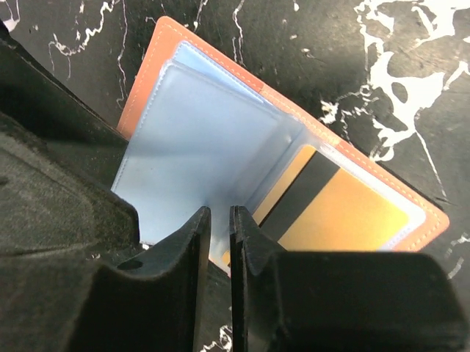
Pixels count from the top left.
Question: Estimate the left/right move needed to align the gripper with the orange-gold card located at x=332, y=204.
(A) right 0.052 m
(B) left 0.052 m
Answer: A

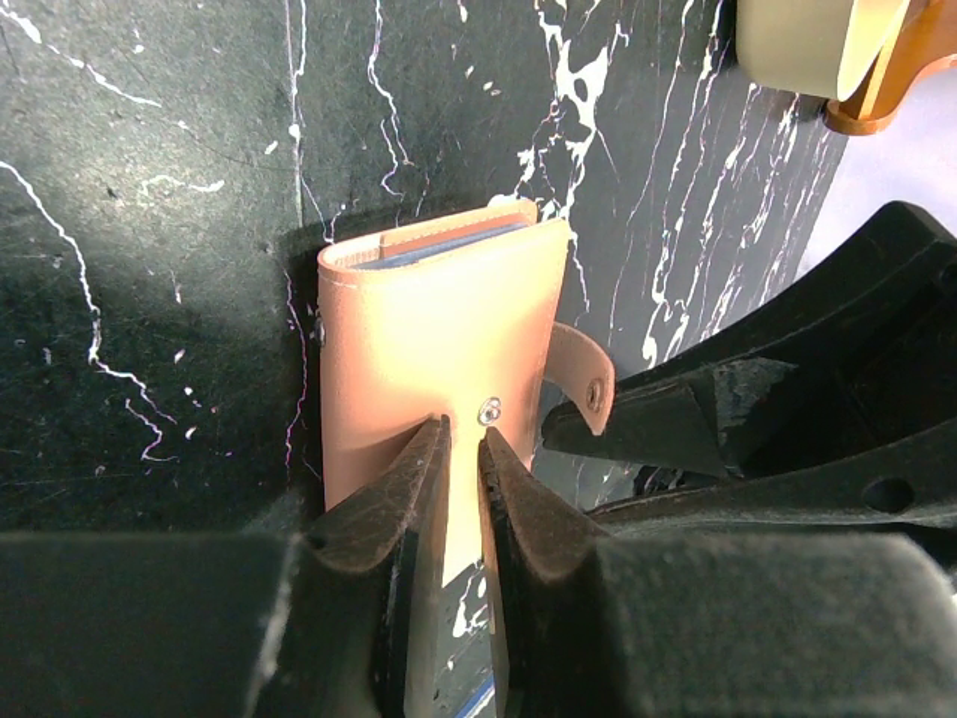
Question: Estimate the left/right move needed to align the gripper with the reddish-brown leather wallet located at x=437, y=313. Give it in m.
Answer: Left 0.005 m.

